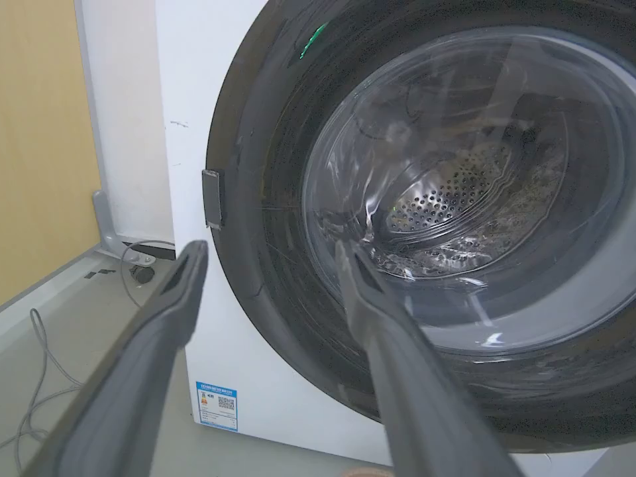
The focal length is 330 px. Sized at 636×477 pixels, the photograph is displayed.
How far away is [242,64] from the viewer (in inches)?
10.38

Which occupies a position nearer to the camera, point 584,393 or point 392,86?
point 392,86

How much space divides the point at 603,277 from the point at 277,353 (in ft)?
1.223

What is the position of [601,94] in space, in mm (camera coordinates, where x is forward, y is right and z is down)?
(289, 242, -123)

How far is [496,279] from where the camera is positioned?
1.329ft

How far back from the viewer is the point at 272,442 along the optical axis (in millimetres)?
561

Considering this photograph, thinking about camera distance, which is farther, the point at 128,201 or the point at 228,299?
the point at 128,201

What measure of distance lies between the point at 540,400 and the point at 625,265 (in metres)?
0.167

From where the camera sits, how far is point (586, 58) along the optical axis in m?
0.278

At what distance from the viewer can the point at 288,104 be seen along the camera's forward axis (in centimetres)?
29.0

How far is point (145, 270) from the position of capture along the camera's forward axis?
0.919m

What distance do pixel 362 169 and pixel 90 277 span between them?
0.957 meters

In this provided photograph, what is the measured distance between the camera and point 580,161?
0.335 meters

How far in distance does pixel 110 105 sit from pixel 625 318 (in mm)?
1107

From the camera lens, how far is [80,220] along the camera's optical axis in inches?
33.40

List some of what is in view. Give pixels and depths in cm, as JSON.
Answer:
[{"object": "hinge", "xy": [212, 197], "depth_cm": 31.0}]

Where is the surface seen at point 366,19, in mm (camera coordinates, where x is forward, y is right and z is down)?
(256, 38, -175)

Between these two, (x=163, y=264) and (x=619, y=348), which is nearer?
(x=619, y=348)
